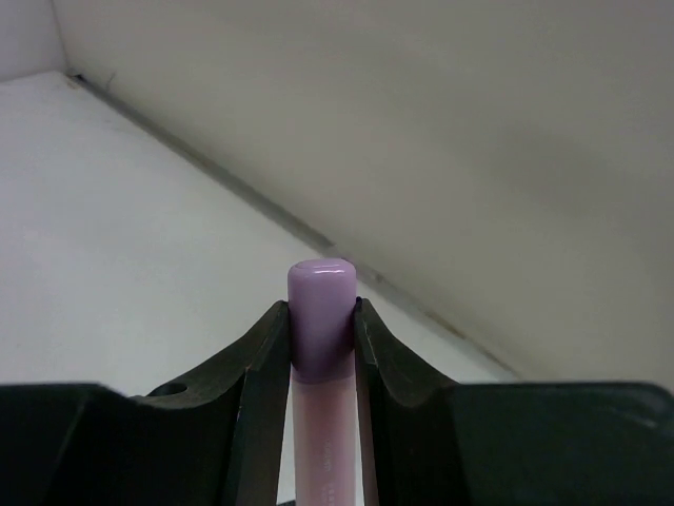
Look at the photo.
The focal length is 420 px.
Prompt: Tell me by how much the point at (443, 193) is farther from the camera than the point at (234, 480).
Response: Around 16.3 inches

Prompt: Estimate how far the point at (65, 415) lies from the point at (409, 101) in the physical scene.
Response: Around 18.0 inches

Prompt: Is the point at (240, 482) or is the point at (409, 101) the farther one from the camera?
Response: The point at (409, 101)

Prompt: Work out how far the point at (443, 193) is from the point at (134, 195).
Response: Around 16.8 inches

Prompt: distance from camera to the point at (65, 415)?
Response: Around 1.3 inches

Prompt: What distance is the point at (134, 195) from the camera at?
Response: Around 23.2 inches

